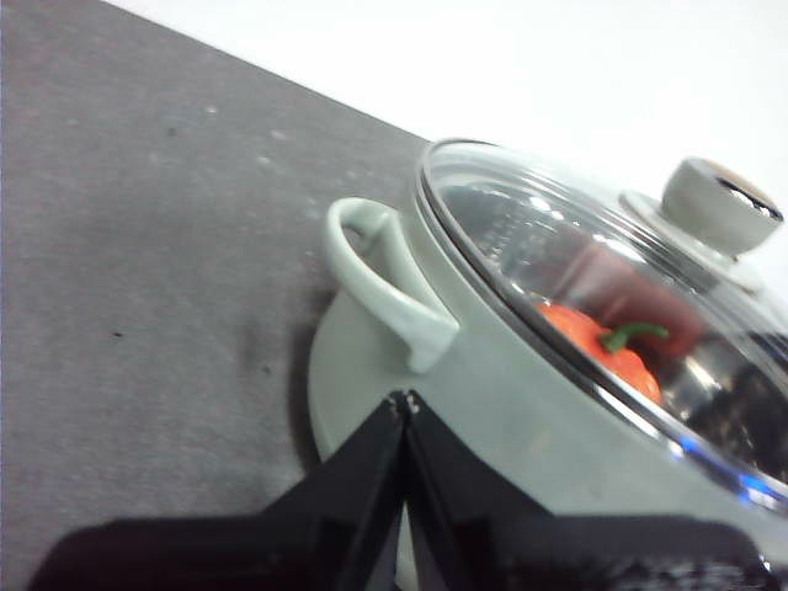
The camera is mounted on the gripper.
If the end effector travels 0.11 m straight along where it's pointed, does it stop short of the steamer at column 493, row 408? Return a boolean.

false

What's the lateral misalignment of the steamer at column 493, row 408 relative to the jaws (m)? Count right as positive.

0.028

